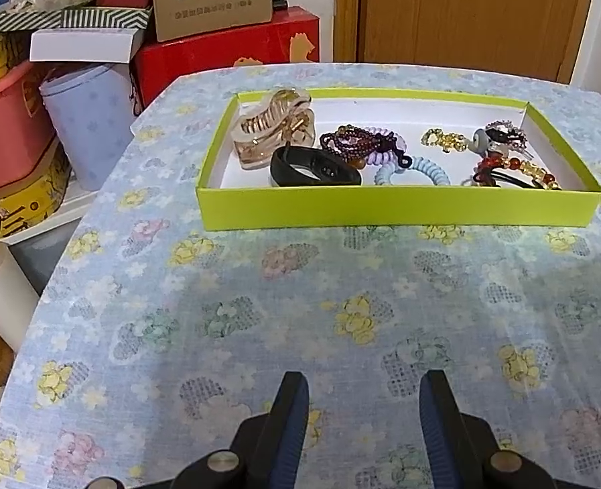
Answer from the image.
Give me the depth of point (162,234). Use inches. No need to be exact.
11 inches
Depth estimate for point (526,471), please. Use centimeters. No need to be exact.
6 centimeters
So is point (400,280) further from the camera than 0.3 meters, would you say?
no
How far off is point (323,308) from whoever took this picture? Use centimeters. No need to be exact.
22 centimeters
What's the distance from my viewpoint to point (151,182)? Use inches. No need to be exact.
12 inches
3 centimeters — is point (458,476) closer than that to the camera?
no
